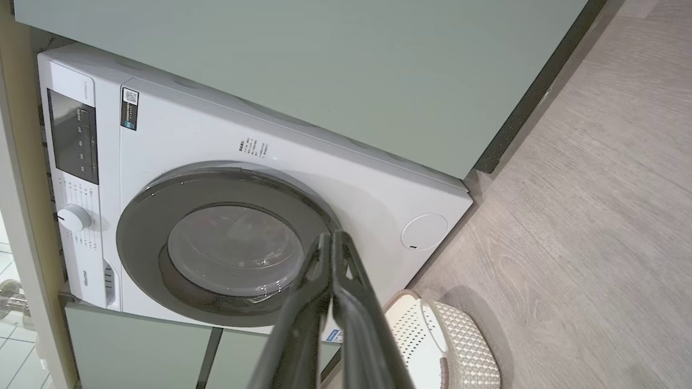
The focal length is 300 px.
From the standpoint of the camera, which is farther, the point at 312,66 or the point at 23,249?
the point at 23,249

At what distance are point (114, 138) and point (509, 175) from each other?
76.5 centimetres

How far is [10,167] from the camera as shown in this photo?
17.67 inches

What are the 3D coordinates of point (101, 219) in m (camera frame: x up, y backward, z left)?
(-0.052, -0.560, 0.493)

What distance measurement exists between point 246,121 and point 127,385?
1.037 metres

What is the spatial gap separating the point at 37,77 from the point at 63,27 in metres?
0.126

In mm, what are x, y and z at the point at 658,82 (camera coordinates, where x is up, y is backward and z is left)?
(166, -433, -461)

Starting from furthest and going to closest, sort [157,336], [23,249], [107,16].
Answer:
[157,336], [23,249], [107,16]

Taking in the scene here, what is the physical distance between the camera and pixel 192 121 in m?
0.481

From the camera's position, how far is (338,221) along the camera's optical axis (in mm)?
625

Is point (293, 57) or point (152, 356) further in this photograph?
point (152, 356)

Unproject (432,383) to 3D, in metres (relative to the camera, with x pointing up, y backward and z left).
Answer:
(-0.424, -0.663, -0.194)

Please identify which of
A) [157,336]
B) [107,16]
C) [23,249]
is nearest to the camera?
[107,16]

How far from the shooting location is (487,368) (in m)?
0.506

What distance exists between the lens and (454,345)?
50.3cm

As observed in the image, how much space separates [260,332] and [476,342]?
594 millimetres

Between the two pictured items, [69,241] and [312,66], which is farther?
[69,241]

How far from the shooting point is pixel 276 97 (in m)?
0.490

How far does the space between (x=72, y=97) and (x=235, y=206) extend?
32.8cm

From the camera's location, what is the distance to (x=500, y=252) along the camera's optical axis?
61.1cm

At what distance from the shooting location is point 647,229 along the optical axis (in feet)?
1.313

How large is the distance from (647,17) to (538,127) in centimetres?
22.9

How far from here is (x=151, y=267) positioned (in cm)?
63.4
